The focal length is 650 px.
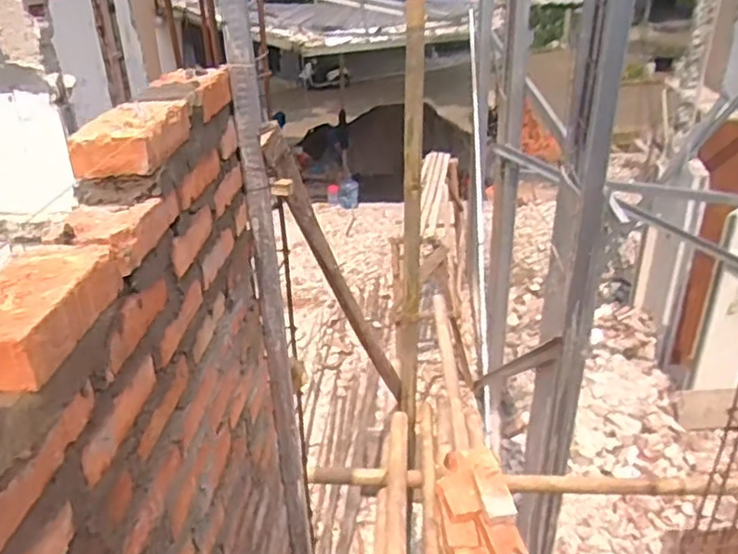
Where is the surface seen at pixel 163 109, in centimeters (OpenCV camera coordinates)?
(-22.7, -18.5, 72.0)

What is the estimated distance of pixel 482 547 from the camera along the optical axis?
5.292 feet

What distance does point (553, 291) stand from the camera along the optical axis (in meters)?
2.40

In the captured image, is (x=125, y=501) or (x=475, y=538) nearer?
(x=125, y=501)

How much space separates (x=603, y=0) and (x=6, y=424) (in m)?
1.97

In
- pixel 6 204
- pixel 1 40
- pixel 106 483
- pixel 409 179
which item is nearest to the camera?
pixel 106 483

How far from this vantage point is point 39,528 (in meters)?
0.46

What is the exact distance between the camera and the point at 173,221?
0.71m

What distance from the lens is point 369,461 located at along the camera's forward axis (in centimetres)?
228.5

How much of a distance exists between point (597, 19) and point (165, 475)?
1.83m

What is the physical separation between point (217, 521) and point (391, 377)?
1213 millimetres

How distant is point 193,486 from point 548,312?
1.92m

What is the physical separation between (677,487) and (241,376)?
62.68 inches

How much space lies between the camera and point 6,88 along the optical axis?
2.06 metres

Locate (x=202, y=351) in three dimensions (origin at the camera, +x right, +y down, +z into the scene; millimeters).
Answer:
(-207, 93, 810)

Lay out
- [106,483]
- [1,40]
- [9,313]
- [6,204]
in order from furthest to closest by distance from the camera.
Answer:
1. [6,204]
2. [1,40]
3. [106,483]
4. [9,313]

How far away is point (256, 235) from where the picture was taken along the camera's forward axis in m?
1.04

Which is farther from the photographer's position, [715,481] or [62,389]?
[715,481]

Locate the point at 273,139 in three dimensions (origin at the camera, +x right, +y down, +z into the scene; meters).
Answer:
(-0.142, -0.204, 0.973)

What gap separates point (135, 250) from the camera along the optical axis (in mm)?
613

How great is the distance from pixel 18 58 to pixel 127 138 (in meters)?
1.71

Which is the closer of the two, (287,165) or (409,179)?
(287,165)

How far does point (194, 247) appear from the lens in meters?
0.78
